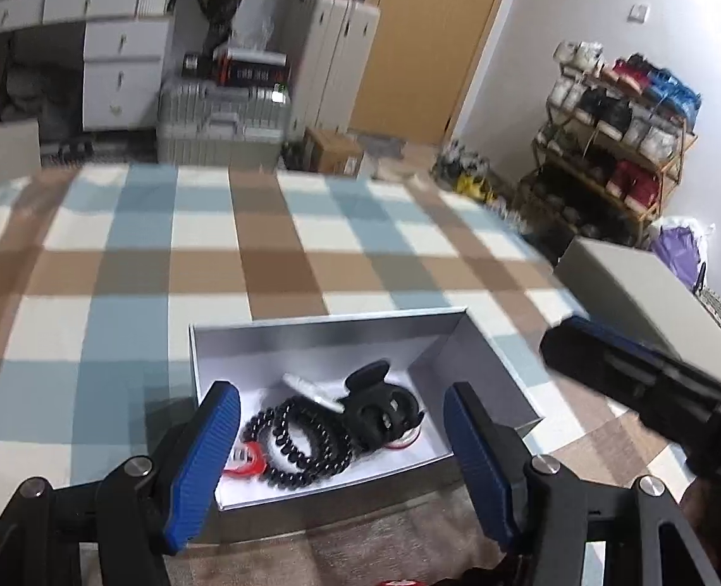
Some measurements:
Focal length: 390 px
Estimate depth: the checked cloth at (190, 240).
13 inches
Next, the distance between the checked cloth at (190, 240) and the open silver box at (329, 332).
8 inches
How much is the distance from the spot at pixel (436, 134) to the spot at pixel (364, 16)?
47 inches
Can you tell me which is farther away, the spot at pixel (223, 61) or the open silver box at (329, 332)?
the spot at pixel (223, 61)
